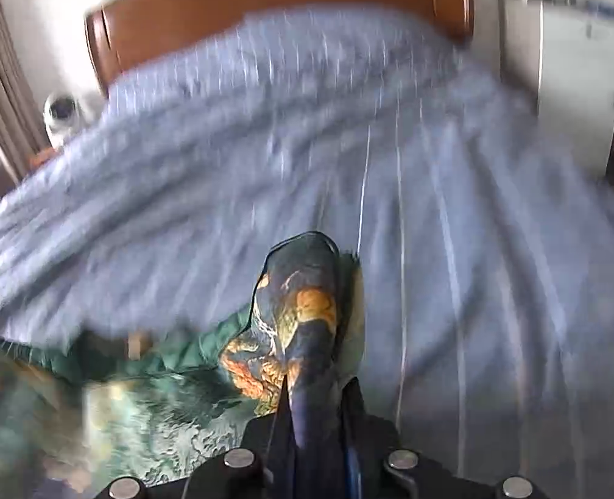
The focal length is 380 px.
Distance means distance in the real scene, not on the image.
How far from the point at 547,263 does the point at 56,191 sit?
1010 millimetres

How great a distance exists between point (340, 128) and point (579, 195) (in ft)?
1.45

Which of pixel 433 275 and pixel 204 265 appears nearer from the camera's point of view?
pixel 433 275

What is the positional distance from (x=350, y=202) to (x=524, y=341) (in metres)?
0.28

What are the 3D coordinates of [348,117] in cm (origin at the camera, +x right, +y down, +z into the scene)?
(8.2, -27.2, 73.3)

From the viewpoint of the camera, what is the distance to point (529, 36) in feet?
3.64

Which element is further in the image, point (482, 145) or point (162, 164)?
point (162, 164)

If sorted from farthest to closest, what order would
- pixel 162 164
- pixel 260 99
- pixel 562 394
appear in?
pixel 260 99
pixel 162 164
pixel 562 394

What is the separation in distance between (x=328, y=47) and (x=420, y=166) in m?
0.83

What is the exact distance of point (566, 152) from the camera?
529 mm

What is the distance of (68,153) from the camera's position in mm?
1070

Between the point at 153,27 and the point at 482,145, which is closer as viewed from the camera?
the point at 482,145

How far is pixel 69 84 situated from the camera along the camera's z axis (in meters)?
1.76

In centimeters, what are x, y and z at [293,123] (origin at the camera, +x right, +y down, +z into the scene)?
(-3.0, -26.6, 76.1)

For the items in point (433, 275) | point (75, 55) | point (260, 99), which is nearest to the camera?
point (433, 275)

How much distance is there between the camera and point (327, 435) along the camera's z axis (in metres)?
0.08

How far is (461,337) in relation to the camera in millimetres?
288

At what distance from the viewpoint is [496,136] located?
1.870 feet

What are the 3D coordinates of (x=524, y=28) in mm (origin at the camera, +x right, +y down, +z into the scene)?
(858, -922, 1126)

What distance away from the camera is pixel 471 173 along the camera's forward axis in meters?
0.47

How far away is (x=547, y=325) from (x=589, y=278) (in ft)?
0.26

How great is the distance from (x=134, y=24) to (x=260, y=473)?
1.97 metres

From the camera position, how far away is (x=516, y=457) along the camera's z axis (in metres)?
0.20
